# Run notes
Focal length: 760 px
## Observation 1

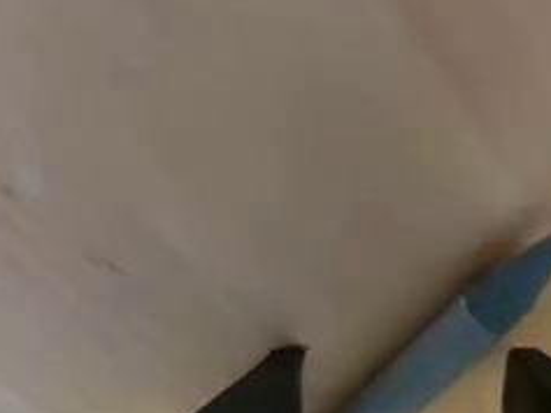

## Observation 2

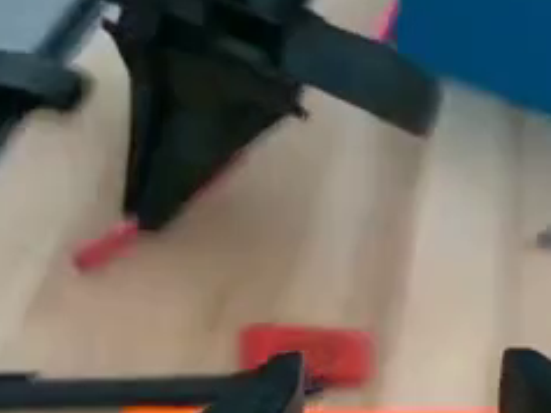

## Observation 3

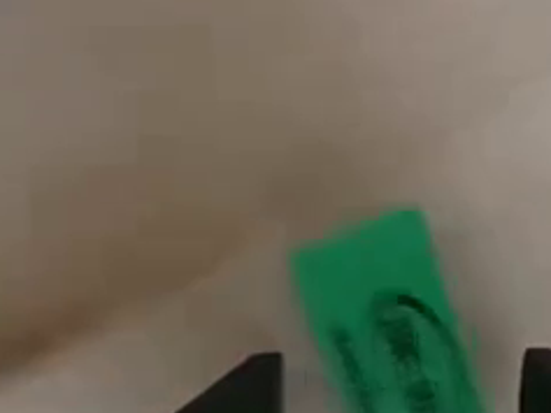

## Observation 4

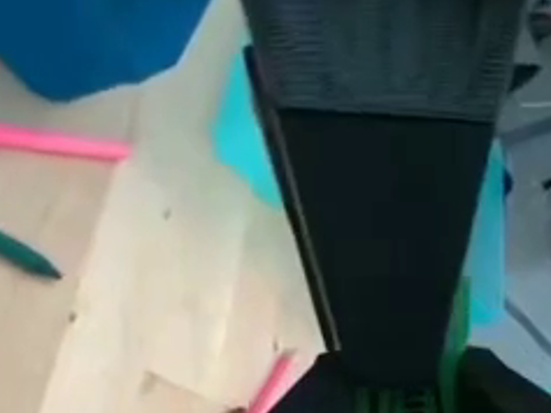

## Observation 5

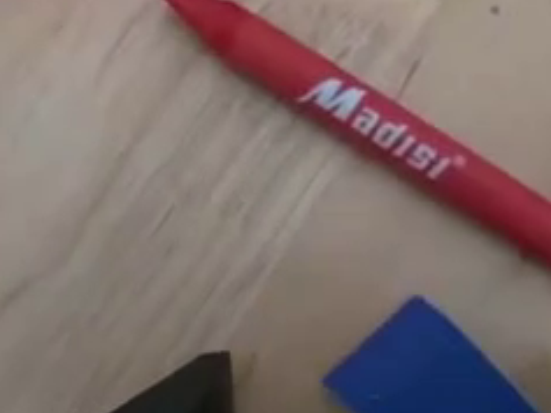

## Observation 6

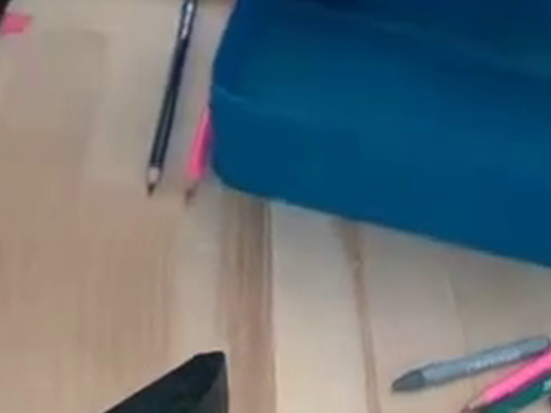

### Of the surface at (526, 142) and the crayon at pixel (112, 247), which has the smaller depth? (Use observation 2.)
The crayon at pixel (112, 247).

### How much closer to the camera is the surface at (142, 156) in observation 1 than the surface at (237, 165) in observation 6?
29.5 centimetres.

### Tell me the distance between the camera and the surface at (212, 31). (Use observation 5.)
10.8 centimetres.

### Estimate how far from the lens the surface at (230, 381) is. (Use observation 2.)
26.9 centimetres.

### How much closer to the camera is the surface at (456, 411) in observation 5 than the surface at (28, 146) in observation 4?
23.9 centimetres.

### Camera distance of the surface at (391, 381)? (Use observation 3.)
10.7 centimetres.

